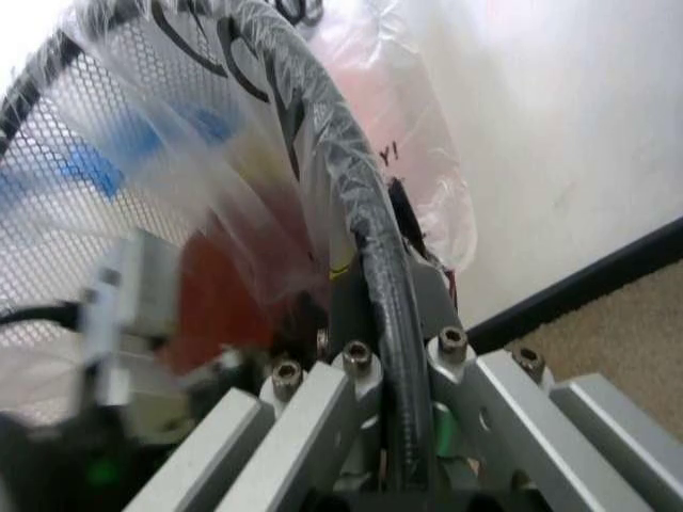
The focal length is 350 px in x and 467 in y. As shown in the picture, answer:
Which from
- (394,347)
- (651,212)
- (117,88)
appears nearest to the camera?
(394,347)

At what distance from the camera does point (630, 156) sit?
432 millimetres

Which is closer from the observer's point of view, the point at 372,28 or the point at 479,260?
the point at 372,28

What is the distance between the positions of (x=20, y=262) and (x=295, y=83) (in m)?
0.168

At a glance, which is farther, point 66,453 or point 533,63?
point 533,63

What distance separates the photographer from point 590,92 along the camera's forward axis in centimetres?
39.5

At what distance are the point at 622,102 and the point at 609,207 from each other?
4.23 inches

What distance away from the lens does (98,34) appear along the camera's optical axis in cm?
13.3

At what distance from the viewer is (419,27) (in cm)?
35.4

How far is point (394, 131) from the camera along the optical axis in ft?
1.120

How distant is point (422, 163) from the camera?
1.142 feet

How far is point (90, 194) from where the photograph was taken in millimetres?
175

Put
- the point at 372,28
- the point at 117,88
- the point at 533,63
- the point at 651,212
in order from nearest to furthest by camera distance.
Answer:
the point at 117,88 < the point at 372,28 < the point at 533,63 < the point at 651,212

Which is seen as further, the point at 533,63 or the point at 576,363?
the point at 576,363

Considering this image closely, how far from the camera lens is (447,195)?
13.69 inches

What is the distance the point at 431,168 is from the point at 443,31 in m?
0.111

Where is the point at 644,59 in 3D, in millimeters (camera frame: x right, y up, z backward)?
(342, 168, -384)

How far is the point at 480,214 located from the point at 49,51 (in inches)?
17.10

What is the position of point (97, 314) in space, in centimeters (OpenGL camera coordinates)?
(-11.1, -1.9, -15.8)

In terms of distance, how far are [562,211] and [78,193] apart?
516 mm

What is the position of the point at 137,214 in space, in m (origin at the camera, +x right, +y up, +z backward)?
(-0.109, 0.018, -0.186)

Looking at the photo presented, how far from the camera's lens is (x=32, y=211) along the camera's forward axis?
0.557 feet
